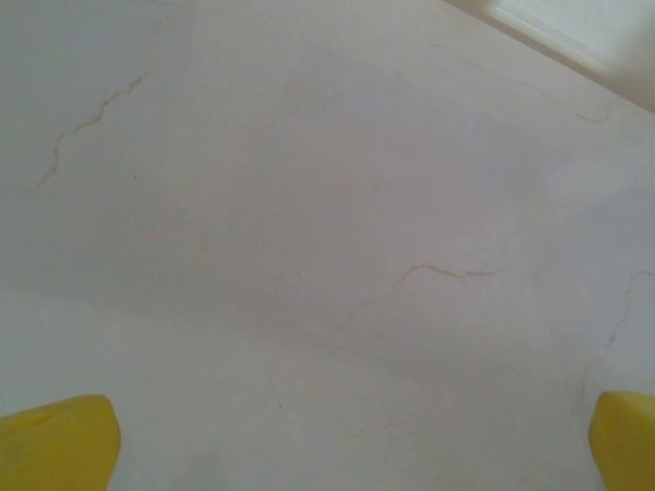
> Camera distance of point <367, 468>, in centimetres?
Around 25.5 cm.
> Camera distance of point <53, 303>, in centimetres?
Around 22.5 cm.
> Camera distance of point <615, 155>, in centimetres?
Around 47.5 cm.
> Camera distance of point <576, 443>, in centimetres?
Around 31.7 cm.
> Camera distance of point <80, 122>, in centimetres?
Around 26.3 cm.
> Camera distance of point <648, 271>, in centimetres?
Around 42.4 cm.
